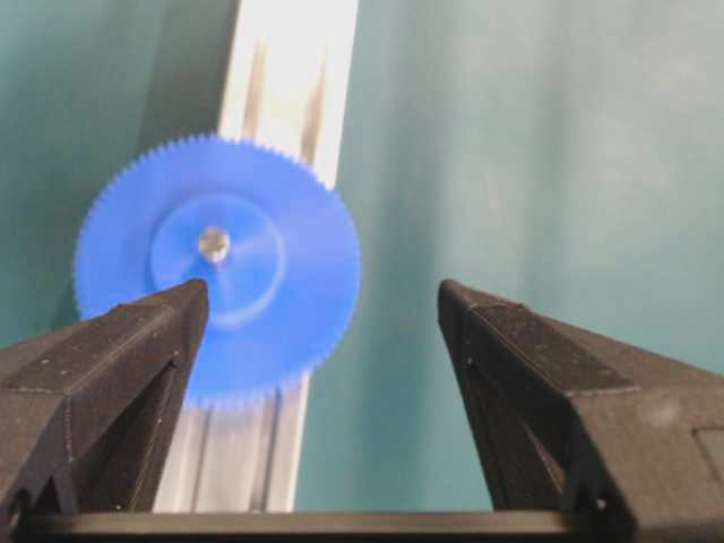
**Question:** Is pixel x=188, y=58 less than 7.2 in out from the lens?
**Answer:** no

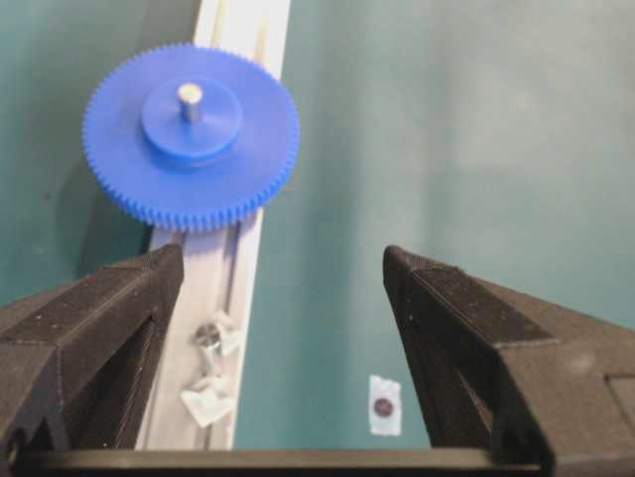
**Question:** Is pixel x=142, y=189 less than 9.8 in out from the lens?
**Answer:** no

